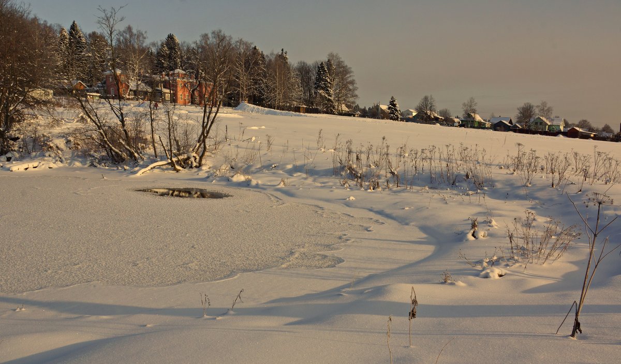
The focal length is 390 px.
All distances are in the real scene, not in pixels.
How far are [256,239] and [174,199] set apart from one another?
3.27 m

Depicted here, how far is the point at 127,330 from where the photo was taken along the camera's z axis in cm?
261

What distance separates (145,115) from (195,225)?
722 centimetres

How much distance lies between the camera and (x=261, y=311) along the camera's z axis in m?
2.92

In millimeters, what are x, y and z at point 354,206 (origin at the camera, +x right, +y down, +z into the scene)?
(851, 478, 7410)

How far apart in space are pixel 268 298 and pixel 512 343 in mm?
1817

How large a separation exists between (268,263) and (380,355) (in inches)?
84.1

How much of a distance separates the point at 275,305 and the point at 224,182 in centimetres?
734

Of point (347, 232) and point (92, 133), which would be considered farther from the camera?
point (92, 133)

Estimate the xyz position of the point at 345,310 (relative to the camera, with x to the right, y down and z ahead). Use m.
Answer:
(0.26, 0.94, 2.82)

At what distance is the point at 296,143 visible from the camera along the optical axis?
14734 millimetres

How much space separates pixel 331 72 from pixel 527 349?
59149 mm

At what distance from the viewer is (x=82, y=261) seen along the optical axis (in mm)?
4062

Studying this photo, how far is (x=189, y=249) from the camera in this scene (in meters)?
4.54

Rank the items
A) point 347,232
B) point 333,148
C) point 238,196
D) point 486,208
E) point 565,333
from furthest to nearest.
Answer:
point 333,148
point 238,196
point 486,208
point 347,232
point 565,333

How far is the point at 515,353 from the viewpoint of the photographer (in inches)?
83.5

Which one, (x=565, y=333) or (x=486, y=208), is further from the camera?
(x=486, y=208)

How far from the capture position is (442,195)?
313 inches

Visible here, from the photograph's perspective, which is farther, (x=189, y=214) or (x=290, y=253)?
(x=189, y=214)

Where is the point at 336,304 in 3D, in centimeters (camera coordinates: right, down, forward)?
(20, 95, 301)

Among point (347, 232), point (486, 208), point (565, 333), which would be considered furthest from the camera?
point (486, 208)

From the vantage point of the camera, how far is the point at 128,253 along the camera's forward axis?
4.33 m

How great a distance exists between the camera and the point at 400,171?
997 centimetres
